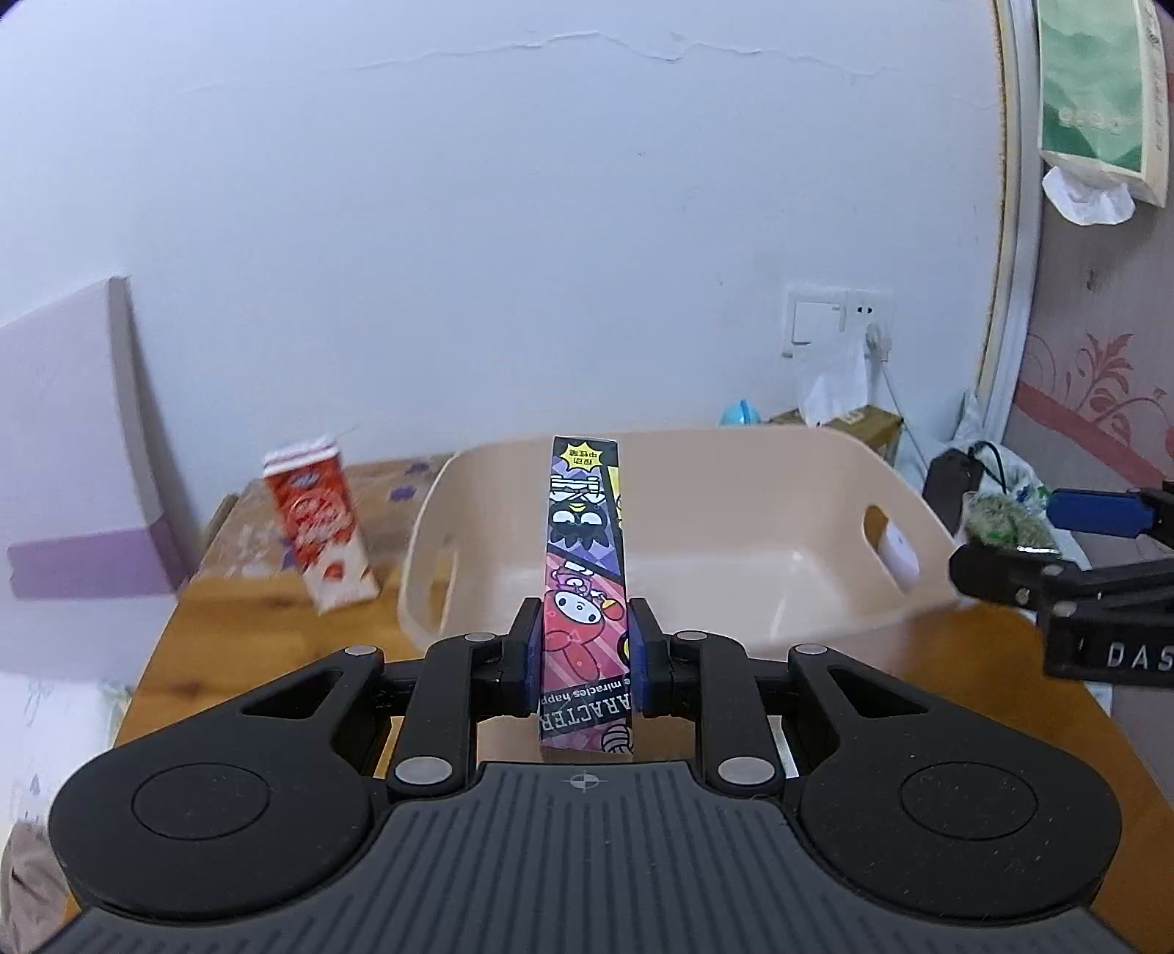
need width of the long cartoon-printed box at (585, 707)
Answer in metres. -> Around 0.021m.
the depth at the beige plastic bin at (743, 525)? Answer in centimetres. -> Around 42.8cm.
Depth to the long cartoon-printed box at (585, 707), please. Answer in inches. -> Around 4.9in.
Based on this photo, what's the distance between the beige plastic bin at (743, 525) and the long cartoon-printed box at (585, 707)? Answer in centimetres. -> Around 33.0cm.
